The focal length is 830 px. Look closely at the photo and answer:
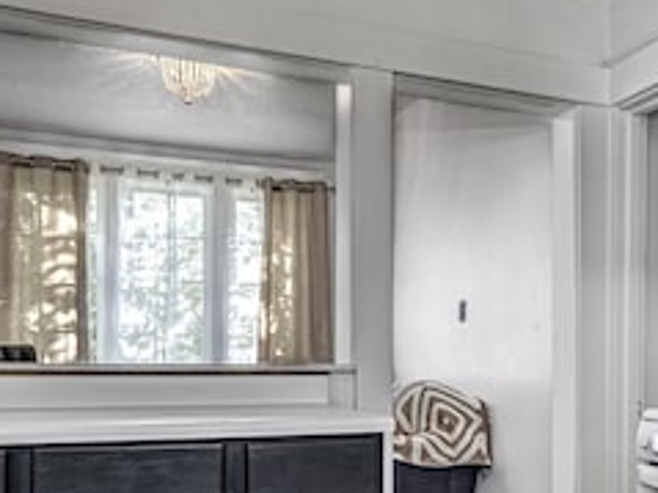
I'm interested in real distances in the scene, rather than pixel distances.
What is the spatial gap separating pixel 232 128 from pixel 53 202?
0.62 meters

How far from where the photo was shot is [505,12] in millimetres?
3193

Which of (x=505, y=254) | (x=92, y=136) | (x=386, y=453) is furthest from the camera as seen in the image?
(x=505, y=254)

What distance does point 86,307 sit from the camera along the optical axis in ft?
8.28

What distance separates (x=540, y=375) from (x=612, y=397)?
59 centimetres

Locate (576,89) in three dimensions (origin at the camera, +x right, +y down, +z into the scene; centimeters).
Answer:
(96, -60, 325)

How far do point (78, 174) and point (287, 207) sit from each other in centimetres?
66

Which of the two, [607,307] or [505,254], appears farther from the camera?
[505,254]

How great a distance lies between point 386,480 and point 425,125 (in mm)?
3104

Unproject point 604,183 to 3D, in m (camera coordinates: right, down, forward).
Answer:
(1.09, -0.24, 3.26)

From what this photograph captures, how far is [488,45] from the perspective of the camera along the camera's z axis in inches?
124

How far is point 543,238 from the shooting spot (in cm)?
379

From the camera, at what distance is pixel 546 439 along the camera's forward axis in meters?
3.62

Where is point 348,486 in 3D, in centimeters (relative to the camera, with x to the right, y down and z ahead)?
(5, 62, 207)

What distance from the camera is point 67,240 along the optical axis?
252 centimetres

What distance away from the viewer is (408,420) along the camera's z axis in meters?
4.40

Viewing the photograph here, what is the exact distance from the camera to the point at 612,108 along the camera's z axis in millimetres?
3309

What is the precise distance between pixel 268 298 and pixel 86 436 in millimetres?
955

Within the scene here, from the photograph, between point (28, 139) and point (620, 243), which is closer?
point (28, 139)

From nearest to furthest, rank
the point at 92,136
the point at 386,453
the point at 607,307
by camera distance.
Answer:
1. the point at 386,453
2. the point at 92,136
3. the point at 607,307

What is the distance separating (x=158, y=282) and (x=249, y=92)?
2.37 ft

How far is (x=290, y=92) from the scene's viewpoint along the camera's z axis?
2914 mm
